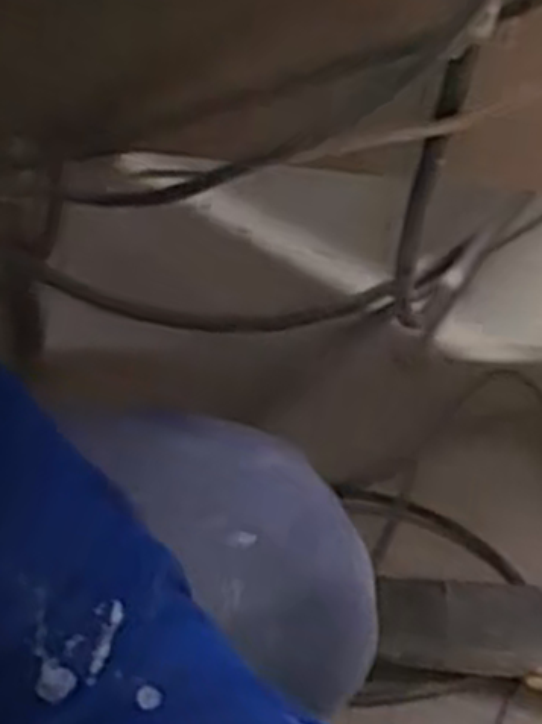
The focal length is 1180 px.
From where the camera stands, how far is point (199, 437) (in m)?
0.499

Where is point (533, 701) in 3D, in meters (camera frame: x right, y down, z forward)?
(0.165, 0.214, 0.762)

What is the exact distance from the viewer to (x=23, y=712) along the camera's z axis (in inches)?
14.42

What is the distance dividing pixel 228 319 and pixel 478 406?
19.5 centimetres

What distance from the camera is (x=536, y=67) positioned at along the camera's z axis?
1.713 ft

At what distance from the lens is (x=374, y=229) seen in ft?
3.162

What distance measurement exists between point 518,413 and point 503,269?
0.147 m

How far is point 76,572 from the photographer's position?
0.368m

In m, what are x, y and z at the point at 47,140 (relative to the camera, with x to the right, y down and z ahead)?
(-0.132, -0.131, 0.691)

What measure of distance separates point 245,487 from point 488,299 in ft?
1.637

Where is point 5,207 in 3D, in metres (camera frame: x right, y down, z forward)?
(-0.182, -0.106, 0.801)

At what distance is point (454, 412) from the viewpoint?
2.800ft

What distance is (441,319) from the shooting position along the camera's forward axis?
0.921 m

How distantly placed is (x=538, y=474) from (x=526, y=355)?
0.112m

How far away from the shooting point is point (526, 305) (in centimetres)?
92.6

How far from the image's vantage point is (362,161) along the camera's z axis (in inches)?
27.74

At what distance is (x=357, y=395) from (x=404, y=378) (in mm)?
39
